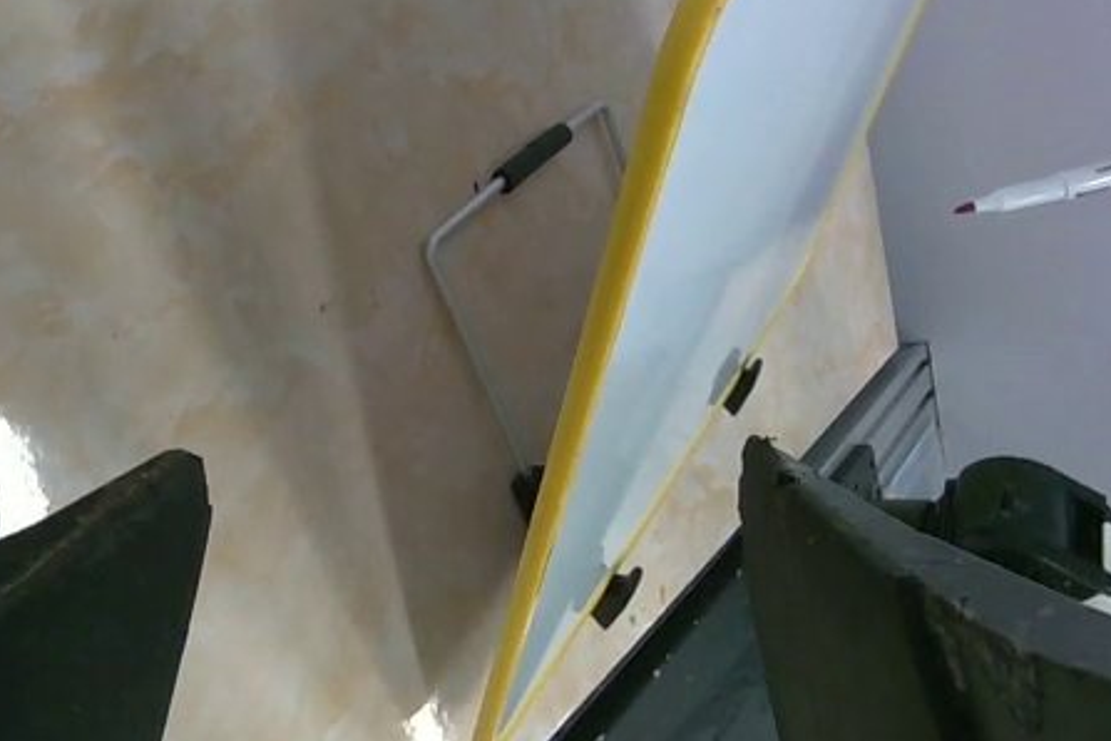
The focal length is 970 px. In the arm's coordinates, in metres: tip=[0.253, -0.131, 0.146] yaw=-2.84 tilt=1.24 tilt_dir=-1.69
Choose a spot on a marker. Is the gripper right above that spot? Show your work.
Marker: at (1074, 182)
Spot straight below the gripper: (47, 487)
Gap right in the picture ~ 0.264 m
Gap up in the picture ~ 0.105 m
Picture right, in the arm's axes = (cos(yaw), sin(yaw)) = (cos(-2.84), sin(-2.84)) = (-0.955, -0.297)
Picture up, in the arm's axes = (-sin(yaw), cos(yaw)) = (0.297, -0.955)
Move = gap right * picture right + gap up * picture up = 0.264 * (-0.955, -0.297) + 0.105 * (0.297, -0.955) = (-0.221, -0.179) m
New position = tip + move = (0.253, -0.131) + (-0.221, -0.179) = (0.032, -0.310) m
Length of the move = sqrt((-0.221)**2 + (-0.179)**2) = 0.284 m
Lined up (within 0.02 m)? 0.284 >= 0.02, so no
